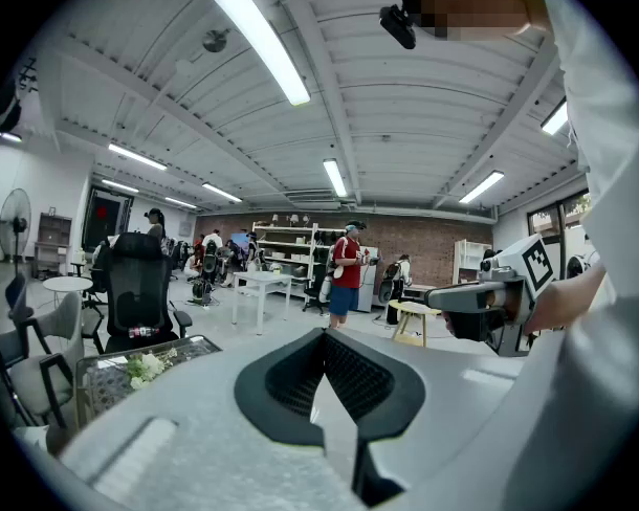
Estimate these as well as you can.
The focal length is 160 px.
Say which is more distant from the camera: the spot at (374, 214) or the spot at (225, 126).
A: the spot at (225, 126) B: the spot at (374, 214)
B
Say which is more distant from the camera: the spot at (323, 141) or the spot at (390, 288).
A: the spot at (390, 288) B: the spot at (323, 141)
A
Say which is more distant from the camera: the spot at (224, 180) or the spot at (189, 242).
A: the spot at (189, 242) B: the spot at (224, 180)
A
